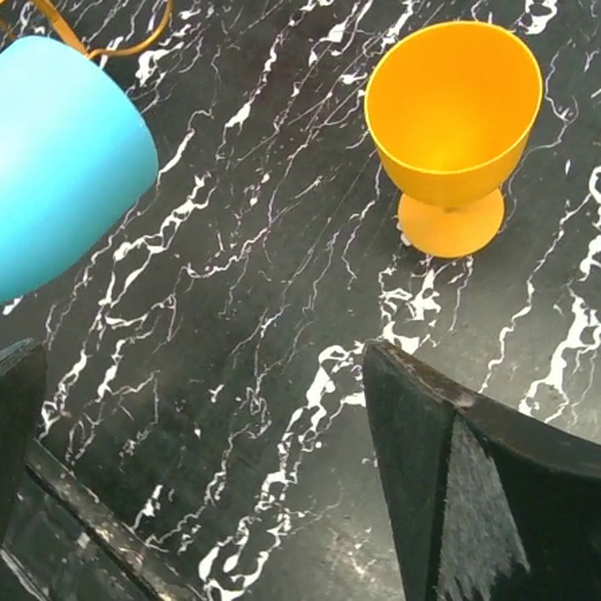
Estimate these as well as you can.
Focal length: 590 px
How far do the arm's fingertips sit from the yellow goblet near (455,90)?
261 millimetres
